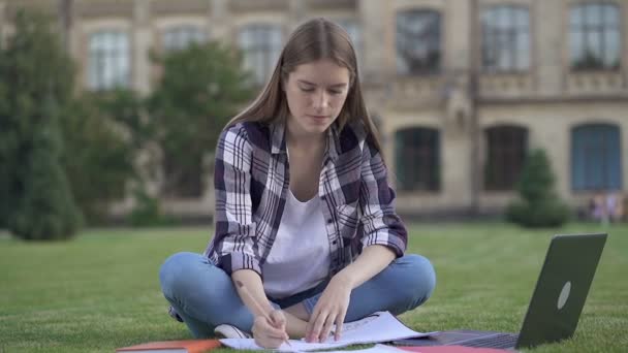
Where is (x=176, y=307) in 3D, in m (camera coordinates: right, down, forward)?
(-0.64, 0.60, 5.01)

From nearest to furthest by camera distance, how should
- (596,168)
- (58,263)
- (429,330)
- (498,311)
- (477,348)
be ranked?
(477,348)
(429,330)
(498,311)
(58,263)
(596,168)

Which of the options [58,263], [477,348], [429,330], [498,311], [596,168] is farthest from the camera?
[596,168]

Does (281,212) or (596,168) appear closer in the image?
(281,212)

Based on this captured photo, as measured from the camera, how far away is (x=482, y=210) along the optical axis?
1268 inches

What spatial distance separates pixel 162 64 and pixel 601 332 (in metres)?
27.0

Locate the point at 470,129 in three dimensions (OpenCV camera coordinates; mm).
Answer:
(4652, -1397, 32281)

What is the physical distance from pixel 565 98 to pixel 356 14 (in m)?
6.88

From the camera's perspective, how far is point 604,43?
105ft

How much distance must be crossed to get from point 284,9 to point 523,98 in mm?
7921

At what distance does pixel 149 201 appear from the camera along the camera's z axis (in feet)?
104

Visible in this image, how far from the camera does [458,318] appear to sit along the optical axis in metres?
6.26

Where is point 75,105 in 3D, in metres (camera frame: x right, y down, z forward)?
(-5.77, -1.71, 26.31)

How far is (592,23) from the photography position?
1262 inches

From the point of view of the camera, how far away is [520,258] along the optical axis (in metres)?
14.4

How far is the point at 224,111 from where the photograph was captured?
30.7 meters

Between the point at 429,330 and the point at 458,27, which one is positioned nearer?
the point at 429,330

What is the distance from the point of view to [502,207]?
105ft

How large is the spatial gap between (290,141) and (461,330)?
124 cm

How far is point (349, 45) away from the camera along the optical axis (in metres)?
4.63

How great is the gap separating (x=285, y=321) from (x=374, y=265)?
581 mm

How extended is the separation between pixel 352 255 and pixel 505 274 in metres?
6.51
